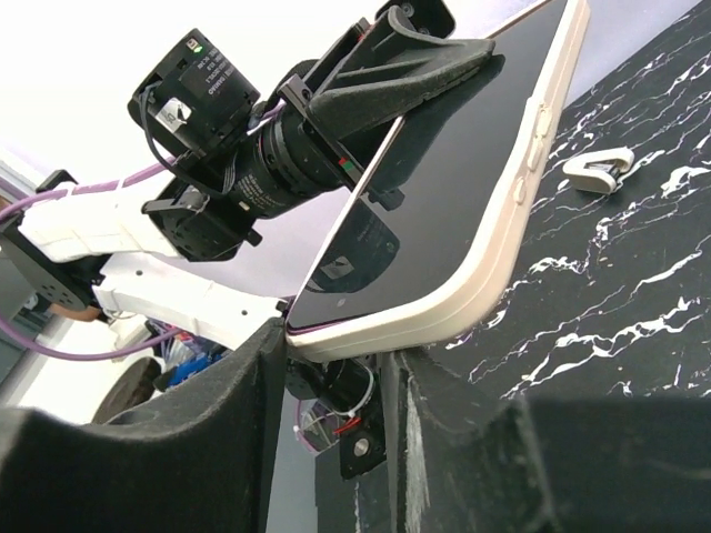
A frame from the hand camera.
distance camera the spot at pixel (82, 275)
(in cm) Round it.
50 cm
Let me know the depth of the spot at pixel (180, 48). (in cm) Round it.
26 cm
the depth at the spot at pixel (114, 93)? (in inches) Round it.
26 in
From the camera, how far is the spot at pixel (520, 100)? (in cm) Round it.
13 cm
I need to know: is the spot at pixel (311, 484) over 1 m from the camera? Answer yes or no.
no
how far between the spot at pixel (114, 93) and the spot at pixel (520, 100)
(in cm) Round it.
67 cm
